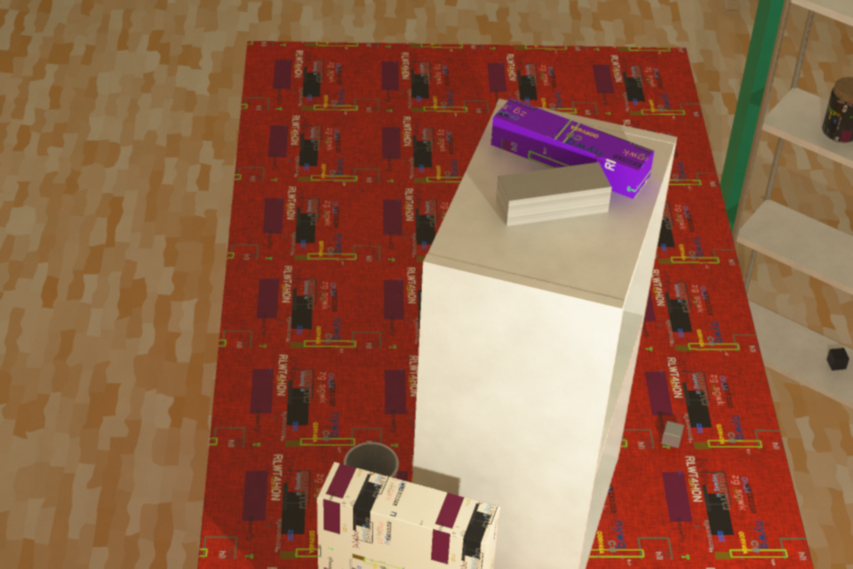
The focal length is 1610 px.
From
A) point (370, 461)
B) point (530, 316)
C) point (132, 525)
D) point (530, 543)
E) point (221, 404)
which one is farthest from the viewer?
point (132, 525)

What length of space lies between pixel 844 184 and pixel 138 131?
1.82 metres

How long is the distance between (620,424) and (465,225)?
0.56 meters

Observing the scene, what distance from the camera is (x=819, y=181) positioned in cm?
413.7

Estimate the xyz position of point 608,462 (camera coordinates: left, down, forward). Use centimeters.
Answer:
(-24.9, 24.4, 221.1)

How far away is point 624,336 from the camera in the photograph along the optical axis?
200.1 centimetres

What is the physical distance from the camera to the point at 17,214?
3.93 m

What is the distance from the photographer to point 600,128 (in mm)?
1857

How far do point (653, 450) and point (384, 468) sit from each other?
1.272 ft

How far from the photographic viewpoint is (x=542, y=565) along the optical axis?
1958 millimetres

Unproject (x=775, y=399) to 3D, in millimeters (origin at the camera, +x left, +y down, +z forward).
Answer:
(-774, 255, 3578)

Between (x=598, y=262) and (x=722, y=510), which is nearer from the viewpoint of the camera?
(x=598, y=262)

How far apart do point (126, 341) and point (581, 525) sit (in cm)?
195.1

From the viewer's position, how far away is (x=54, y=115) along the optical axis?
4.22m

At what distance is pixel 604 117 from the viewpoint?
279.4 cm

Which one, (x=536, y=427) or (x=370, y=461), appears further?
(x=370, y=461)

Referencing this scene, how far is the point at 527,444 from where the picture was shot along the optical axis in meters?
1.82
